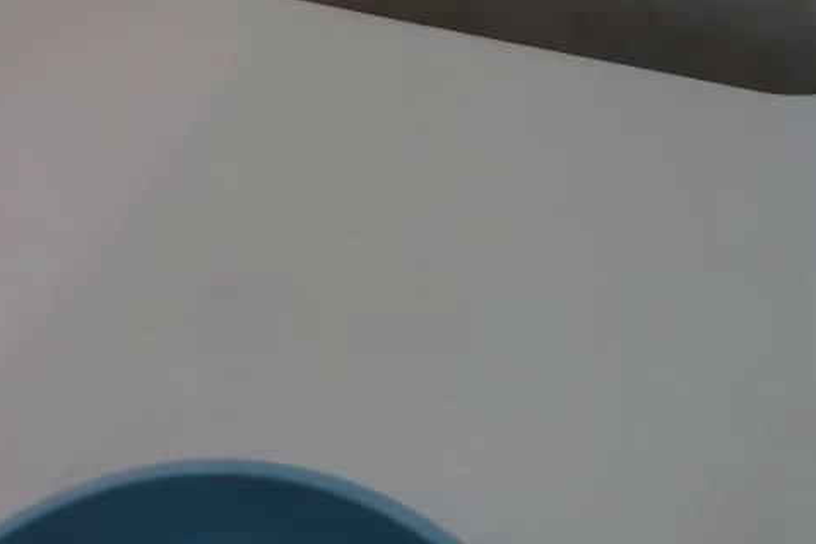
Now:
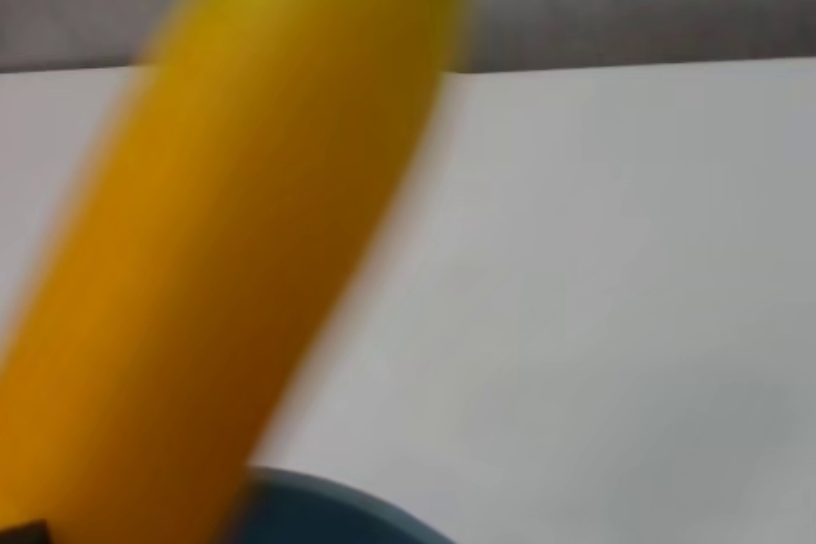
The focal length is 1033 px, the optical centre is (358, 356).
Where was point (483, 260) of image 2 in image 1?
[134, 151]
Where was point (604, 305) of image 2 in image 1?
[228, 212]
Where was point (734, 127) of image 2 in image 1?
[377, 79]
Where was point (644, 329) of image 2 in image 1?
[254, 239]
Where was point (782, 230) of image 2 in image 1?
[386, 177]
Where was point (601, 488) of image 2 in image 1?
[180, 368]
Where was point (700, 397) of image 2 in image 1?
[281, 305]
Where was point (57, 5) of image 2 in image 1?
out of view
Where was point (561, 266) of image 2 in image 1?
[202, 170]
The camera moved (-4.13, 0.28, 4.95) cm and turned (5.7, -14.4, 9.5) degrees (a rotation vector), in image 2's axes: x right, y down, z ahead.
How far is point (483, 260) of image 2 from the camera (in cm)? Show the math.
Match in image 1: (134, 151)
Lens distortion: small
Corrected for the turn = (134, 151) rotated by (-5.7, 14.4, -9.5) degrees = (376, 277)
Parallax in x = 376 - 483 = -107 px
Pixels from centre = 376 - 358 = 18 px
Depth = (focal length * move right - pixels from centre * move ahead) / parallax = (1033 * (-4.13) - 18 * 4.95) / (-107) = (-4266.29 - 89.1) / (-107) = -4355.39 / (-107) = 40.7 cm
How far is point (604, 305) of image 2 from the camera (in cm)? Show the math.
Match in image 1: (228, 212)
Lens distortion: small
Corrected for the turn = (228, 212) rotated by (-5.7, 14.4, -9.5) degrees = (475, 318)
Parallax in x = 475 - 604 = -129 px
Pixels from centre = 475 - 358 = 117 px
Depth = (focal length * move right - pixels from centre * move ahead) / parallax = (1033 * (-4.13) - 117 * 4.95) / (-129) = (-4266.29 - 579.15) / (-129) = -4845.44 / (-129) = 37.6 cm
